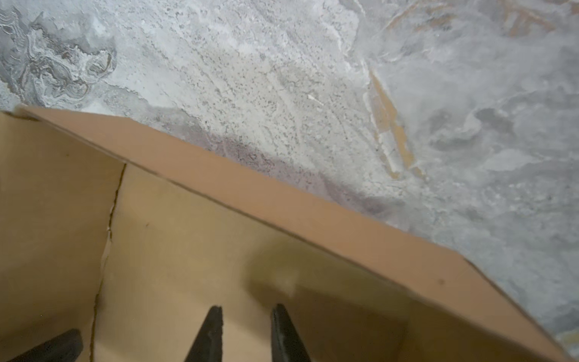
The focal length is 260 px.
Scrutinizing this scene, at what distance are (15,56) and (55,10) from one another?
54 millimetres

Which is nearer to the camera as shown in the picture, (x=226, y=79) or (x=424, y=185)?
(x=424, y=185)

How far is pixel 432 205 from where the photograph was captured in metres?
0.130

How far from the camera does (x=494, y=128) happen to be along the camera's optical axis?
0.426 feet

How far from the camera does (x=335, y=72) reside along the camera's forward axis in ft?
0.468

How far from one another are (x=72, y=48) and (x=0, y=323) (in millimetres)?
189

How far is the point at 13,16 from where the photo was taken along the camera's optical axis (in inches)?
7.47

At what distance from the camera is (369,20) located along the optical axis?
0.143m

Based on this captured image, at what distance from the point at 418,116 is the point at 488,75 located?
0.033m

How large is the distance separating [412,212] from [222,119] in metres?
0.111

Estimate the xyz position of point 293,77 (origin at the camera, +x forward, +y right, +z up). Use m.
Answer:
(0.146, 0.001, 0.055)

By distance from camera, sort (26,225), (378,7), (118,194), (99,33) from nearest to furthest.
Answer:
1. (26,225)
2. (118,194)
3. (378,7)
4. (99,33)

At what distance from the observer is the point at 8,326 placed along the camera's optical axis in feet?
0.265

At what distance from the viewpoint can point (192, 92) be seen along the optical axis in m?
0.155

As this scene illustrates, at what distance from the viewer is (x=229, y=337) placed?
130mm

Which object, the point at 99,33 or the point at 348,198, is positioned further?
the point at 99,33

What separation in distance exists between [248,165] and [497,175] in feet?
0.377

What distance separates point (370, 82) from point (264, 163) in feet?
0.222

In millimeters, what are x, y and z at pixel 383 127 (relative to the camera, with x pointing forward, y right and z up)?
(136, 46, 25)

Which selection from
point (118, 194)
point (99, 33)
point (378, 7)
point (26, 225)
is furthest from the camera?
point (99, 33)

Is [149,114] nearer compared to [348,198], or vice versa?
[348,198]

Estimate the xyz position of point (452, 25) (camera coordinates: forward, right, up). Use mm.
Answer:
(137, 77, 70)

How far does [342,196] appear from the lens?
0.136m
